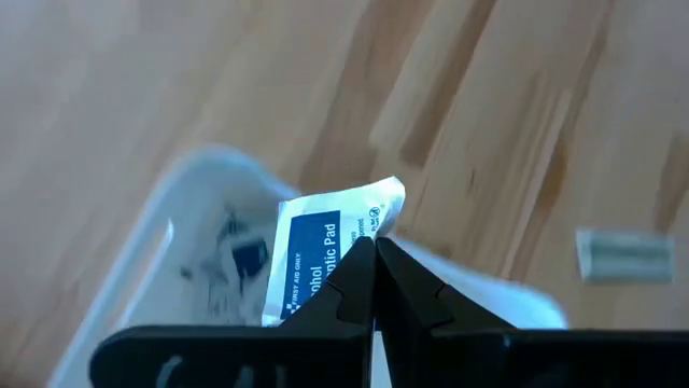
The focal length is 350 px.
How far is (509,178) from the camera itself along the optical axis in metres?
0.259

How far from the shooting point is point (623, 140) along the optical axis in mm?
279

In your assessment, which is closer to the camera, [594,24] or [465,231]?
[465,231]

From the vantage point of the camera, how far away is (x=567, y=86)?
277mm

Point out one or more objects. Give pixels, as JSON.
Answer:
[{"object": "white blue-printed packet", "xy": [322, 253]}]

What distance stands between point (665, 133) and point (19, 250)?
473 millimetres

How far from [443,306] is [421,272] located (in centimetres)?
1.7

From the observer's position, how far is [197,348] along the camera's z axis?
0.112 feet

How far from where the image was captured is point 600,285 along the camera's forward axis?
260 millimetres

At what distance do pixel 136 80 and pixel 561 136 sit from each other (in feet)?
1.014

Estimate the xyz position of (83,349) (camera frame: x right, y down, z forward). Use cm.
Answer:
(-15.4, 8.9, 20.1)

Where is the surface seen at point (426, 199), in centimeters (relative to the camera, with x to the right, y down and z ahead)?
(5.6, 0.2, 24.6)

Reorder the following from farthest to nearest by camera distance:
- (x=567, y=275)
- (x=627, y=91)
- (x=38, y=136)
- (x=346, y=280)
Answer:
(x=627, y=91)
(x=567, y=275)
(x=38, y=136)
(x=346, y=280)

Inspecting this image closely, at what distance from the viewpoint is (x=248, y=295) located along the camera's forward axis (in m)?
0.211

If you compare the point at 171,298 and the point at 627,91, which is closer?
the point at 171,298

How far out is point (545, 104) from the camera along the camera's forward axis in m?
0.271

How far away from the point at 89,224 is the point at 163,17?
14.3 cm

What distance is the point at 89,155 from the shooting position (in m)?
0.215
